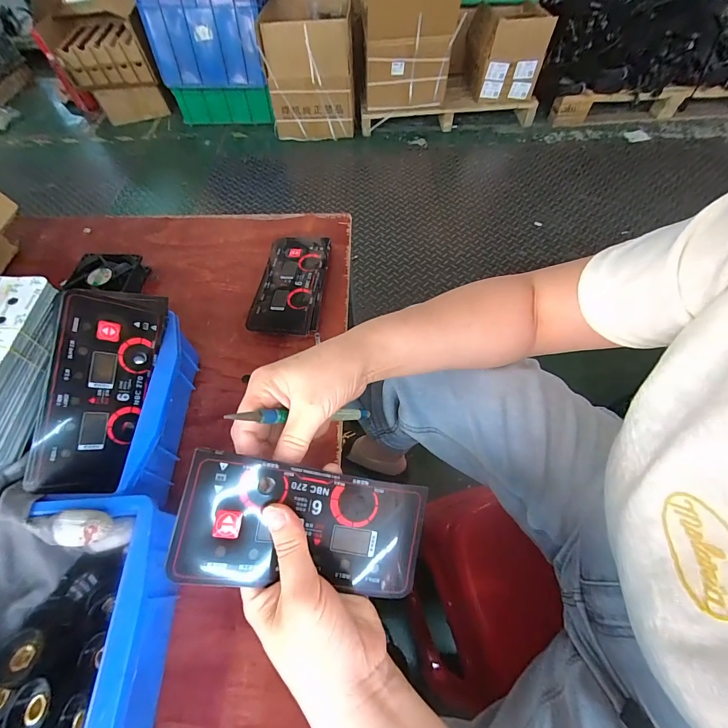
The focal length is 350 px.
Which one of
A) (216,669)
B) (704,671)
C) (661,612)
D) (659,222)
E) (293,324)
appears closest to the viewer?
(704,671)

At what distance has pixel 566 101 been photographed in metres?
1.934

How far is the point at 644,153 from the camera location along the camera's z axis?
1874 millimetres

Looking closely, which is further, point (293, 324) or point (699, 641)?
point (293, 324)

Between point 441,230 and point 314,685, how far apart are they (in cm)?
156.7

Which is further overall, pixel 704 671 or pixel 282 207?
pixel 282 207

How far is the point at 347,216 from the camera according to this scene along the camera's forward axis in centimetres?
51.7

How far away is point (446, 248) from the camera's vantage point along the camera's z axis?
1.466 m

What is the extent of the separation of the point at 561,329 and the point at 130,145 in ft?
7.700

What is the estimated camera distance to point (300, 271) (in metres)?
0.427

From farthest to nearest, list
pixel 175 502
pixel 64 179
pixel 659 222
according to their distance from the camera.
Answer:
pixel 64 179 > pixel 659 222 > pixel 175 502

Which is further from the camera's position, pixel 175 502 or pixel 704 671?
pixel 175 502

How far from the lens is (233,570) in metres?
0.211

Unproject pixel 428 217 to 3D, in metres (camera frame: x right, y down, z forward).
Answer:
(0.281, -0.650, 1.550)

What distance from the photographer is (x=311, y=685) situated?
18.5 centimetres

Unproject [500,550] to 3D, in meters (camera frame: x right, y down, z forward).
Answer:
(0.188, 0.256, 0.491)

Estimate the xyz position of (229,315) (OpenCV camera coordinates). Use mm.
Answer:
(-166, -59, 425)

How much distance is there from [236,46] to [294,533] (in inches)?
82.99

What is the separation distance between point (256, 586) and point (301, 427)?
0.098m

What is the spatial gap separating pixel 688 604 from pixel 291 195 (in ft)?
5.905

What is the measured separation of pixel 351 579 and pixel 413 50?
7.012 ft

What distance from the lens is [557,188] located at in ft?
5.538

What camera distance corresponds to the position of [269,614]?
20.0 cm
